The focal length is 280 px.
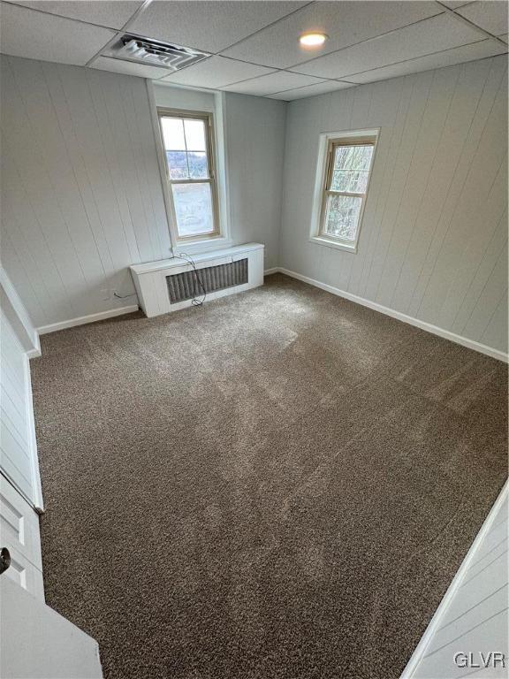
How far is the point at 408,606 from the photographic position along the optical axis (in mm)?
1196

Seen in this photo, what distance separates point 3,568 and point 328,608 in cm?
121

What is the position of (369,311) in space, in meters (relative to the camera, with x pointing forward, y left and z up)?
(3.52, -1.45, 0.35)

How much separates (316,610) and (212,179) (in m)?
4.08

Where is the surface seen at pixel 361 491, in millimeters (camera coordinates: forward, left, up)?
(1621, -621, -876)

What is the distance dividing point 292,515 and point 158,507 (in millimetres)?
727

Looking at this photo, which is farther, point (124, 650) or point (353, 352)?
point (353, 352)

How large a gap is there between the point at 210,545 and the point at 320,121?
425 cm

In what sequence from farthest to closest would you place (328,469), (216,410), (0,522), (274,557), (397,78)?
(397,78), (216,410), (328,469), (274,557), (0,522)

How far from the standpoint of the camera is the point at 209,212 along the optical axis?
3771 mm

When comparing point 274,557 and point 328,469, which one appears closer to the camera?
point 274,557

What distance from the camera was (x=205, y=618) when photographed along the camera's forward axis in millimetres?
1161

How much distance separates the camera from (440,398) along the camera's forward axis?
224 cm

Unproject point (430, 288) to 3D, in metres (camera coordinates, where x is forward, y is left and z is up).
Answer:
(2.96, -1.86, 0.54)

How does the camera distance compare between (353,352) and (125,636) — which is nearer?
(125,636)

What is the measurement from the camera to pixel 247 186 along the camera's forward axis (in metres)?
3.85

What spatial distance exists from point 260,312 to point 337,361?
1.23 metres

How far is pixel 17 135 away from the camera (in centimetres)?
231

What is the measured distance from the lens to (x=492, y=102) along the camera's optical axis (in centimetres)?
216

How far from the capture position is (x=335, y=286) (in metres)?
3.93

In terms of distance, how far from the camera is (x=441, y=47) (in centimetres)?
185

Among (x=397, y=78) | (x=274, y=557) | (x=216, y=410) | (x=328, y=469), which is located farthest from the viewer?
(x=397, y=78)

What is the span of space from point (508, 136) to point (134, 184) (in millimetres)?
3334
